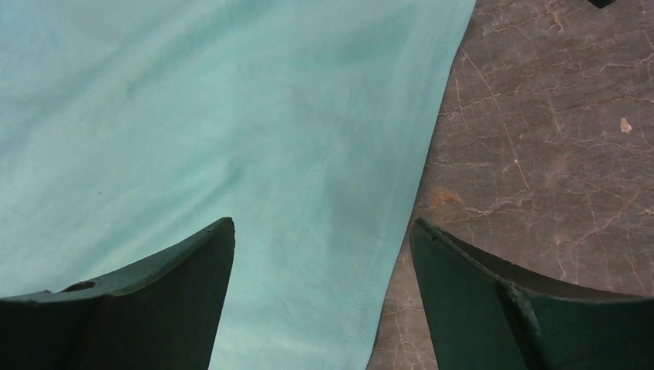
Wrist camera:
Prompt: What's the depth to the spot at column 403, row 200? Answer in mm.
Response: Roughly 228 mm.

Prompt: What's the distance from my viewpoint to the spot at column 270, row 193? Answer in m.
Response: 0.24 m from the camera.

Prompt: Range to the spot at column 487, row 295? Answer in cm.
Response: Depth: 8 cm.

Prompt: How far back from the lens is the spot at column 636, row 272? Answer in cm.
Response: 22 cm.

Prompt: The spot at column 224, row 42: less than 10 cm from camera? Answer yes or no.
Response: no

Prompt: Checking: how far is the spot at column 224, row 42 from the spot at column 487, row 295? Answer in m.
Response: Around 0.23 m, point to point.

